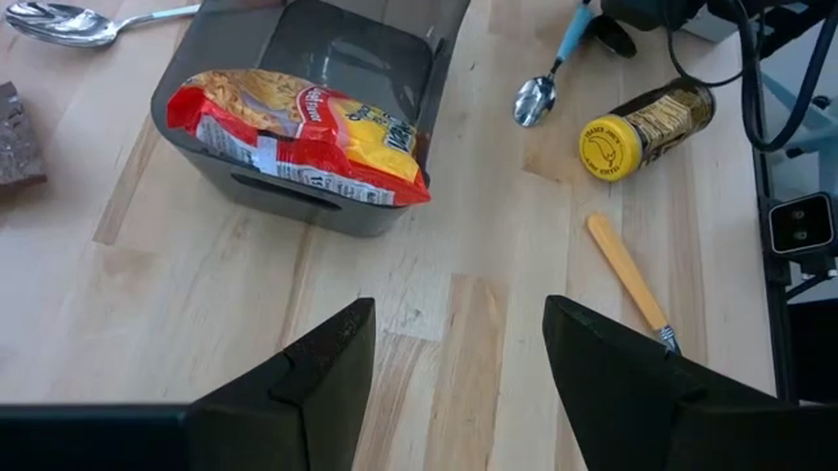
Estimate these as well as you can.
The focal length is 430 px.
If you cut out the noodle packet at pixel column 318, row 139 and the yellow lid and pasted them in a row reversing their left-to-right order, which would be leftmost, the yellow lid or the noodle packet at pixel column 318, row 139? the yellow lid
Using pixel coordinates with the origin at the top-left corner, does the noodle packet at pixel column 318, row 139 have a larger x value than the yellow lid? no
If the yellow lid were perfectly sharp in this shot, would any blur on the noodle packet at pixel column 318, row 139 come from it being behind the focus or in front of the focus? in front of the focus
